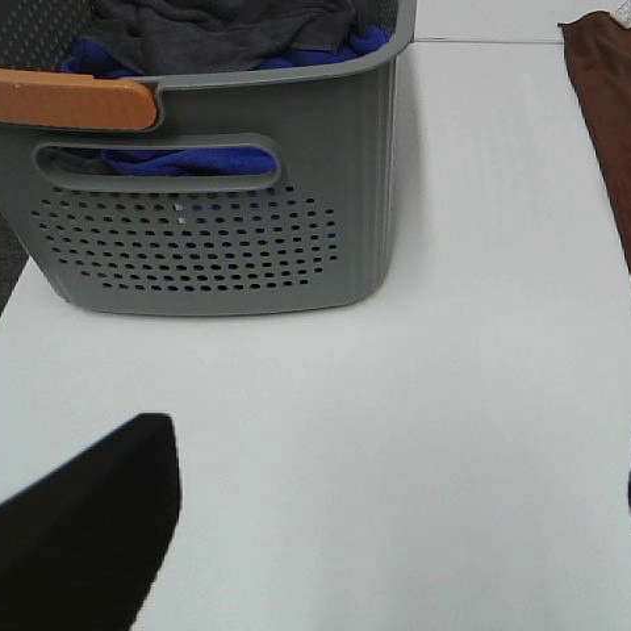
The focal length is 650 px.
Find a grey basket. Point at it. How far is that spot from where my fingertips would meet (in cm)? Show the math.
Where the fingertips would meet: at (404, 457), depth ≈ 12.1 cm
Grey basket: at (295, 237), depth ≈ 38.6 cm
Forward = object depth - fingertip depth = 38.6 - 12.1 = 26.5 cm
Right of the fingertips ≈ -6.6 cm
Down from the fingertips ≈ -6.1 cm
Straight-line distance = sqrt(forward^2 + right^2 + down^2) = sqrt(26.5^2 + (-6.6)^2 + (-6.1)^2) = 28.0 cm
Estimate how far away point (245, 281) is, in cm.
41.2
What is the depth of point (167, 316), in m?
0.45
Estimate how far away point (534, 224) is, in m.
0.51
